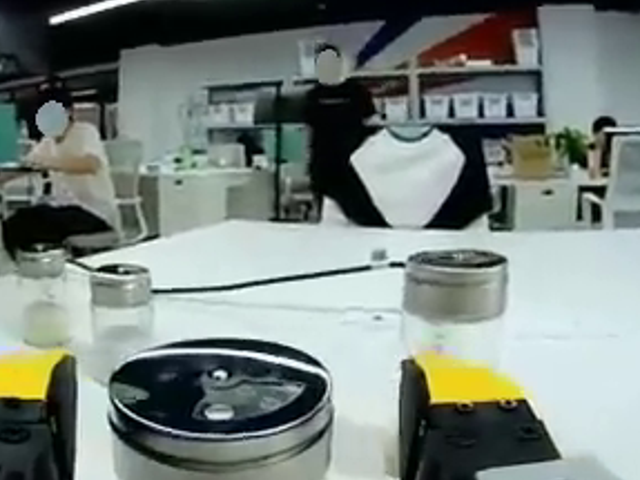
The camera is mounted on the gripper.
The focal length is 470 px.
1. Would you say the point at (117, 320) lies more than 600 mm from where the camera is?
no
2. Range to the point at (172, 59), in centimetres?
roughly 506.7 cm
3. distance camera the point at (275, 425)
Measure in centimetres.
roughly 8.9 cm
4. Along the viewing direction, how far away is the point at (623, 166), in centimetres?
roughly 197.2 cm
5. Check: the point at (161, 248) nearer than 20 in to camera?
no
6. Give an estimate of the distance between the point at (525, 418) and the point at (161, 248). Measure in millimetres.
roughly 805 mm
